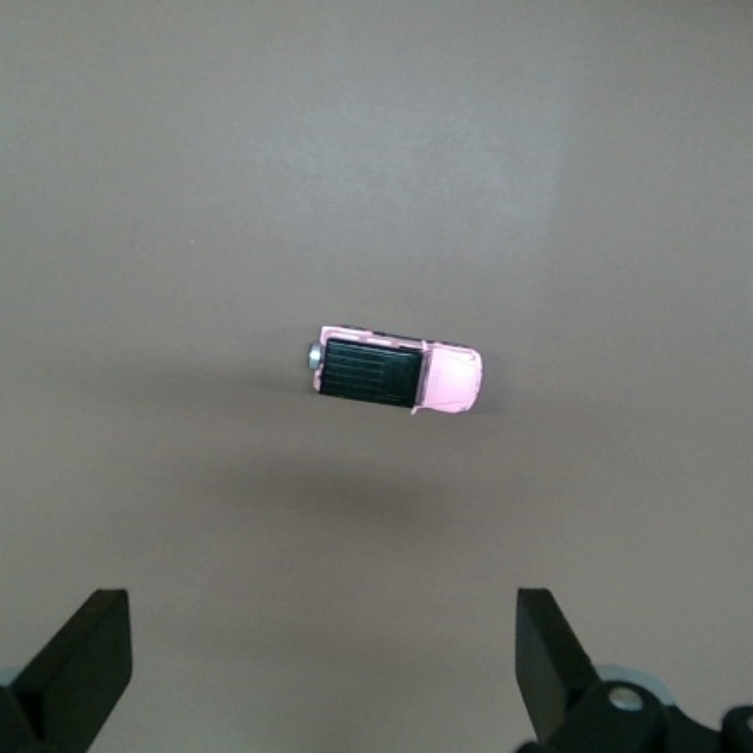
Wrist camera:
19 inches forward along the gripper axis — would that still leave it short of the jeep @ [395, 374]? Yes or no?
No.

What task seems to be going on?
A gripper seems to be approaching a toy vehicle, probably to pick it up.

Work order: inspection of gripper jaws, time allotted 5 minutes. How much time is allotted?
The time allotted is 5 minutes.

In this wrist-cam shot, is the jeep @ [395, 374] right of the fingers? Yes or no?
Yes.

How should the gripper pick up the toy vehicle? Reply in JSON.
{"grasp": "across its narrow width, near the middle", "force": "gentle", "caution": "avoid pulling on small protruding parts"}

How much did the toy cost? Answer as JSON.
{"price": null, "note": "can't tell from the photo"}

